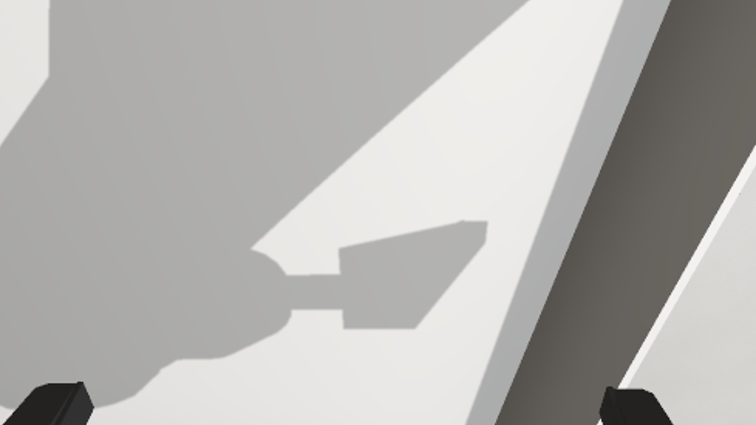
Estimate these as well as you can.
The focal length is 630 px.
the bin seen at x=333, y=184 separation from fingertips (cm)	7.0
